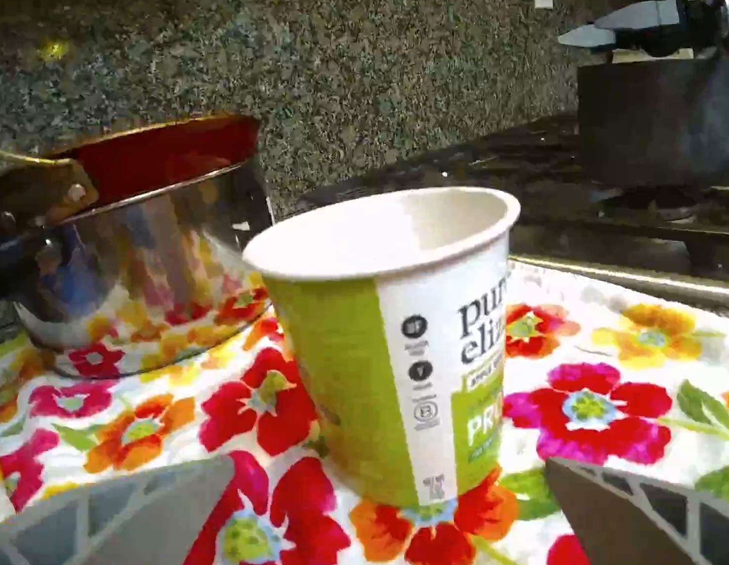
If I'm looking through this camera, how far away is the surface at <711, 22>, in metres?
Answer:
0.438 metres
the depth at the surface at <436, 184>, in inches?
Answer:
21.5 inches
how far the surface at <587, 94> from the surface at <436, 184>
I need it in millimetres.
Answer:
200 millimetres
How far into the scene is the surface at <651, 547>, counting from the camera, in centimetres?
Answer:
6.6 centimetres
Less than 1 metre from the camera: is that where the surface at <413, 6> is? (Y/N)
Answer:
Y
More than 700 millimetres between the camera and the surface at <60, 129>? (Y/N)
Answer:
N
